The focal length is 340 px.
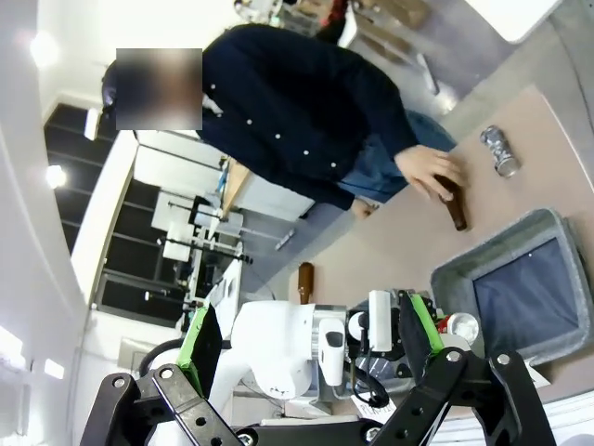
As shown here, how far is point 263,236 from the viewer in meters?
4.560

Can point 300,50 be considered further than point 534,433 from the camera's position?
Yes

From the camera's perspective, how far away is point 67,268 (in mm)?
3338

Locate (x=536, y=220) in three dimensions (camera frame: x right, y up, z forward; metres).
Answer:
(0.383, 0.013, 0.444)

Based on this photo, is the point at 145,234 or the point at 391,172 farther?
the point at 145,234

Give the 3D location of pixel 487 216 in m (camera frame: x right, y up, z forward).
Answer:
(0.397, 0.025, 0.628)

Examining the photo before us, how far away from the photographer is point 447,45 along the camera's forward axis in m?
2.035

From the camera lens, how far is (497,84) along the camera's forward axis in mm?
1599

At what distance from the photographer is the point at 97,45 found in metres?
3.357

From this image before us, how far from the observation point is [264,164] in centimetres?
99.3

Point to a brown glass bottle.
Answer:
(453, 206)

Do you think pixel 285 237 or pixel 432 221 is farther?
pixel 285 237

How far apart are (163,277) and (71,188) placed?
7.366 ft

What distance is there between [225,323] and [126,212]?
4472 millimetres

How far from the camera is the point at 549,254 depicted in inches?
18.33

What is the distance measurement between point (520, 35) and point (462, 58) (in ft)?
5.200

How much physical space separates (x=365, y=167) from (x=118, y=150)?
5.747 m

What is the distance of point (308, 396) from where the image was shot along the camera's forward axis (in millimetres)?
1025
